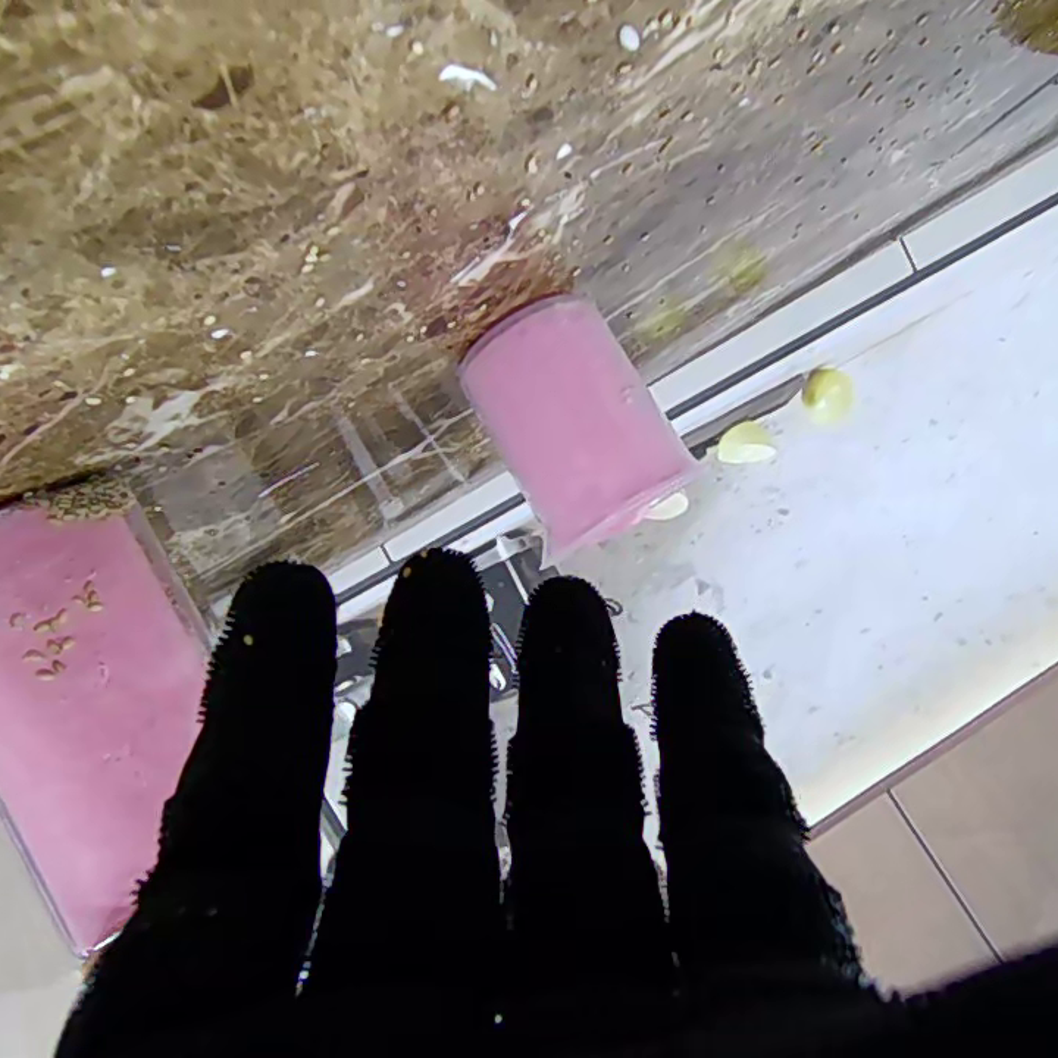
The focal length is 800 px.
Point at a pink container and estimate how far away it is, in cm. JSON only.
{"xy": [600, 460], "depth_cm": 26.9}
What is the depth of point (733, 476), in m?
0.652
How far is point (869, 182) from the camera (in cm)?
38.5
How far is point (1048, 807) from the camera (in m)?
0.622
